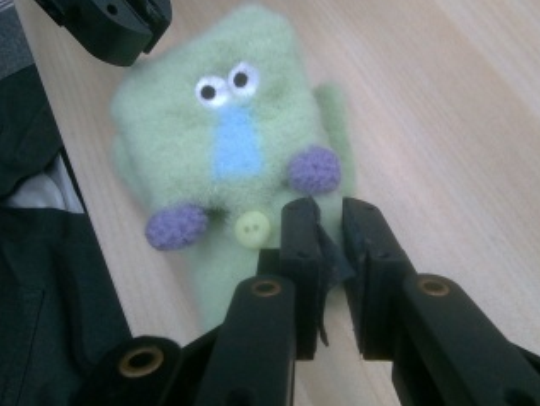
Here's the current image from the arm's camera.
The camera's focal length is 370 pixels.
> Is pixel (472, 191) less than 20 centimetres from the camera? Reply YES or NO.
YES
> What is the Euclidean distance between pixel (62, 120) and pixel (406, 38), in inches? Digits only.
7
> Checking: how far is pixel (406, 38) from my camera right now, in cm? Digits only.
17
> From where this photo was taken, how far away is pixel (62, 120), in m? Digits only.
0.19
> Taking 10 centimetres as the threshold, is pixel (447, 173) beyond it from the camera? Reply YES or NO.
YES
